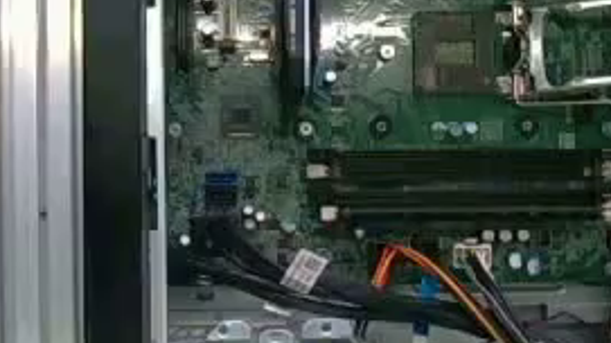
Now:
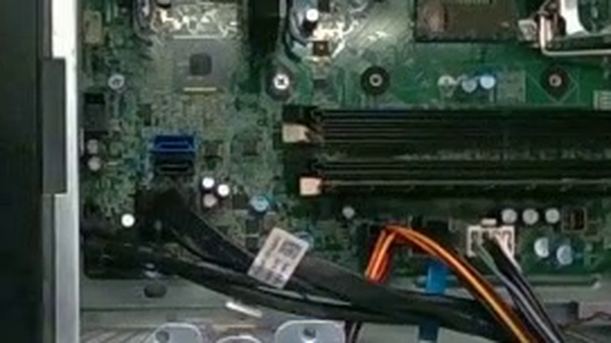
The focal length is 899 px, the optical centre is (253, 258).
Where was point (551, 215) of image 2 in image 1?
[522, 234]
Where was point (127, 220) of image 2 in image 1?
[184, 239]
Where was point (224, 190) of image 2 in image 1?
[260, 216]
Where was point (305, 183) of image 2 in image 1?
[325, 210]
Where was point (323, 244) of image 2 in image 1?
[339, 258]
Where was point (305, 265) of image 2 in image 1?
[325, 276]
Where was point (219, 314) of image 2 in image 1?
[257, 314]
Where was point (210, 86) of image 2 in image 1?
[249, 132]
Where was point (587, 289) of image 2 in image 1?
[554, 294]
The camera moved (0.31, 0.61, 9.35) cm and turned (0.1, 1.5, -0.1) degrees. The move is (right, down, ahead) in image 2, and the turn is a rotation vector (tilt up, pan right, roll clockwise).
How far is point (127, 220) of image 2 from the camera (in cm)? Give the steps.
Same point in image 1: (184, 239)
Lens distortion: small
With the camera's turn undone = (184, 239) rotated by (-0.1, -1.5, 0.1) degrees = (160, 240)
Shift in x = 160 − 127 = 33 px
Pixels from centre = 160 − 253 = -93 px
Depth = (focal length × move right − pixels from centre × move ahead) ÷ shift = (899 × 0.31 − (-93) × 9.35) ÷ 33 = (278.69 − (-869.55)) ÷ 33 = 1148.24 ÷ 33 = 34.8 cm
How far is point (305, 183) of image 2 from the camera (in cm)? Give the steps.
Same point in image 1: (325, 210)
Lens distortion: small
With the camera's turn undone = (325, 210) rotated by (-0.1, -1.5, 0.1) degrees = (301, 212)
Shift in y = 212 − 183 = 29 px
Pixels from centre = 212 − 258 = -46 px
Depth = (focal length × move down − pixels from centre × move ahead) ÷ shift = (899 × 0.61 − (-46) × 9.35) ÷ 29 = (548.39 − (-430.1)) ÷ 29 = 978.49 ÷ 29 = 33.7 cm
